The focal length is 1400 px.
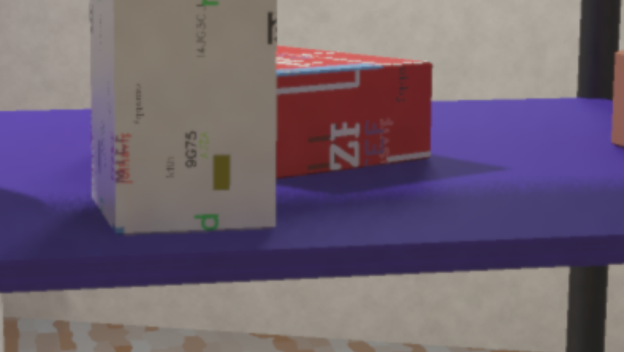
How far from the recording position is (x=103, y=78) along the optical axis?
35.0 centimetres

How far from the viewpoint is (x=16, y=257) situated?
31.5 centimetres

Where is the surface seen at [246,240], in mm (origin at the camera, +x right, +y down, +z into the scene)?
(-16, 15, 336)

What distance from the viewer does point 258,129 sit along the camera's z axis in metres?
0.34

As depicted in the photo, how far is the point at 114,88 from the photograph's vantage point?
13.04 inches

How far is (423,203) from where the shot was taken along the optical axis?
0.39 m

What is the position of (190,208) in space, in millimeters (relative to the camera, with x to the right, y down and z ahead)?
(-30, 8, 342)

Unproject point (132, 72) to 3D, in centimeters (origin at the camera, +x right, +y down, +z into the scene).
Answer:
(-4.3, -2.5, 33.2)

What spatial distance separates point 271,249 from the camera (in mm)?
327

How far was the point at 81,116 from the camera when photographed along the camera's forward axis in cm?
55.1

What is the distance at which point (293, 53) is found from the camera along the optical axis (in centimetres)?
48.0

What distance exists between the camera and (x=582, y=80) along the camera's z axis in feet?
2.06
